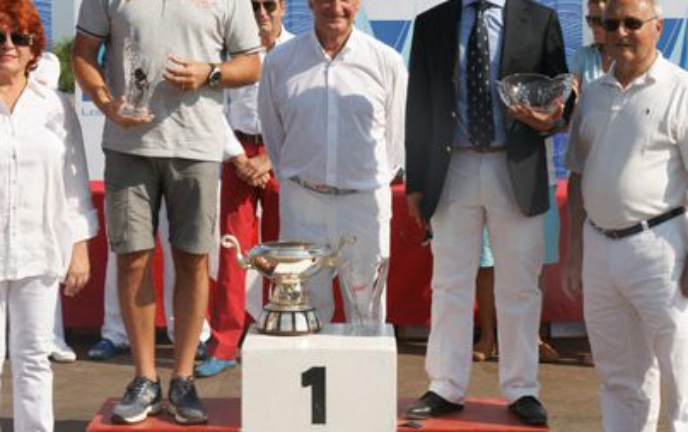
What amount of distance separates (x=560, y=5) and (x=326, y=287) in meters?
5.38

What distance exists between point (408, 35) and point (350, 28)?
15.9ft

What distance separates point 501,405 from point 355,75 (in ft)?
4.06

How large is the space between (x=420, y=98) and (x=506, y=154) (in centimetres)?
36

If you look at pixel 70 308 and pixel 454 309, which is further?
pixel 70 308

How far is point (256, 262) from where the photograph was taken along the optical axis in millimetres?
3937

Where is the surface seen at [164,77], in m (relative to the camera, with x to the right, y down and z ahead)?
(-0.55, -0.43, 3.98)

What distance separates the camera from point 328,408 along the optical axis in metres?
3.75

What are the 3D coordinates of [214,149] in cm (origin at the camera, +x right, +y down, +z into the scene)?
(-42, -22, 421)

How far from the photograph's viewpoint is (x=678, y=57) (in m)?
9.34

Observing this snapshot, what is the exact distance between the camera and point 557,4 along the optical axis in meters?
9.47

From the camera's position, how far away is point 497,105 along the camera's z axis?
4.12 meters

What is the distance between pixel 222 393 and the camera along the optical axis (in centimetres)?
566

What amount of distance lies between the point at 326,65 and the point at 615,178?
3.76ft

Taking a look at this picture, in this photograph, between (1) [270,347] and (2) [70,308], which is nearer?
(1) [270,347]

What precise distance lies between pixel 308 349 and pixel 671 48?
20.7 ft

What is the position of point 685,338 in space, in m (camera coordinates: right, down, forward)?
(1.03, 0.37, 3.94)

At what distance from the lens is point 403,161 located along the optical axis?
185 inches

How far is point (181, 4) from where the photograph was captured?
4.04 meters

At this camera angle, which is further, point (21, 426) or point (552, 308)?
point (552, 308)

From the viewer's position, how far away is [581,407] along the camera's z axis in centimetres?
548
